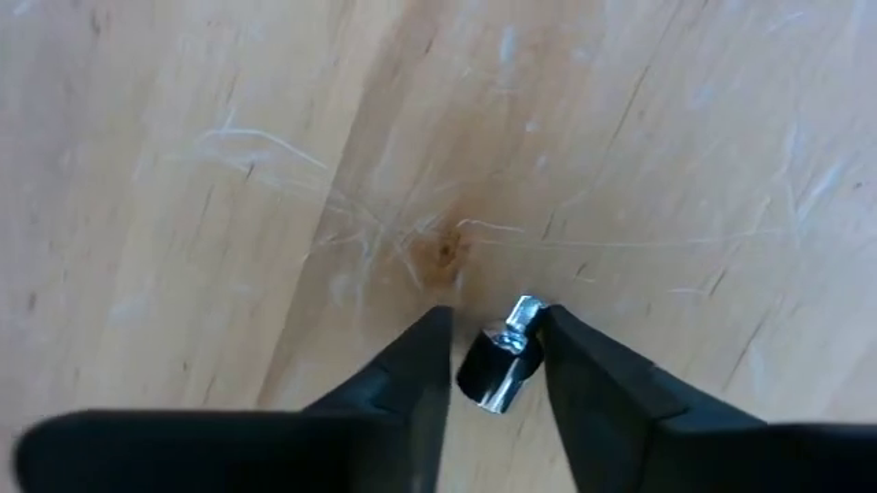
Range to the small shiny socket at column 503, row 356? About 98 millimeters.
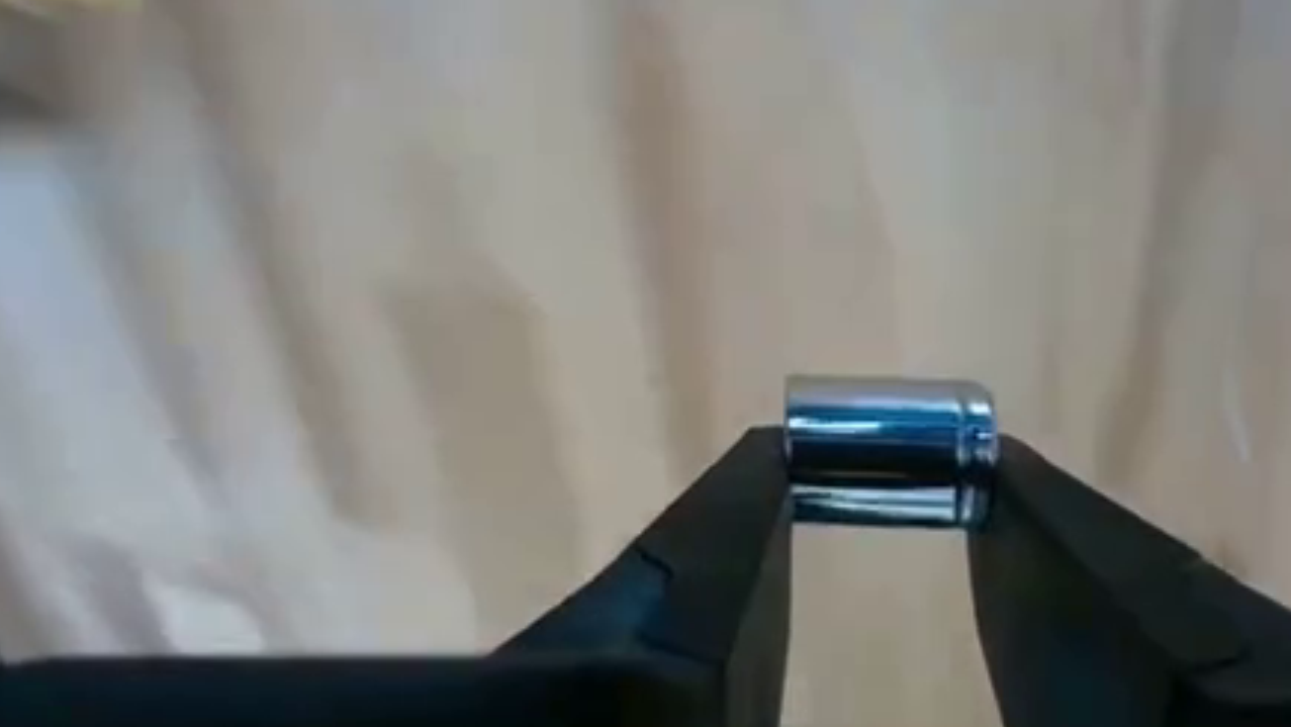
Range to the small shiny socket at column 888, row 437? About 94 millimeters.
